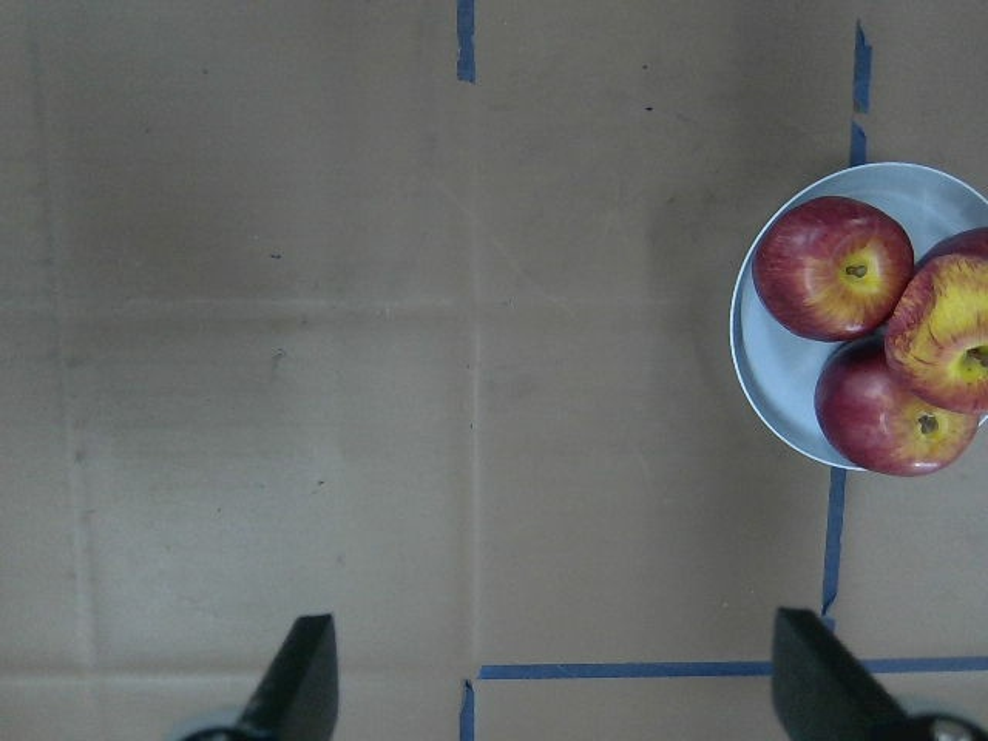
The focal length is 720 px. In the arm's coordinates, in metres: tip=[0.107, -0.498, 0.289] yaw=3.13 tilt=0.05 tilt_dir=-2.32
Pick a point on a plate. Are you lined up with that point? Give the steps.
Plate: at (777, 363)
Going straight down, the gripper lands at: (505, 434)
Offset right in the image: about 0.167 m
Offset up in the image: about 0.040 m
Image right, in the arm's axes = (cos(yaw), sin(yaw)) = (cos(3.13), sin(3.13)) = (-1.000, 0.012)
Image up, in the arm's axes = (-sin(yaw), cos(yaw)) = (-0.012, -1.000)
Move = offset right * image right + offset up * image up = 0.167 * (-1.000, 0.012) + 0.040 * (-0.012, -1.000) = (-0.167, -0.038) m
New position = tip + move = (0.107, -0.498) + (-0.167, -0.038) = (-0.060, -0.536) m
Distance to move = sqrt((-0.167)^2 + (-0.038)^2) = 0.171 m
Lined up (within 0.02 m)? 0.171 >= 0.02, so no
